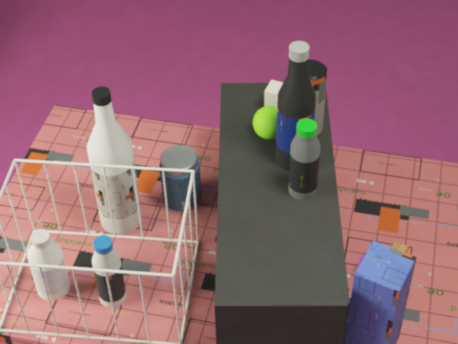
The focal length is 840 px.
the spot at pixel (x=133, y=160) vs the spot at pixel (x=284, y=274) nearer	the spot at pixel (x=284, y=274)
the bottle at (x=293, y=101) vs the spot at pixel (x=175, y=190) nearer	the bottle at (x=293, y=101)
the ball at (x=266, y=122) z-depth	1.41 m
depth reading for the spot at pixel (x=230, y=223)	1.32 m
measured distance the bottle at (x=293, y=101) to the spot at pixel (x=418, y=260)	0.40 m
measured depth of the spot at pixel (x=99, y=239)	1.34 m
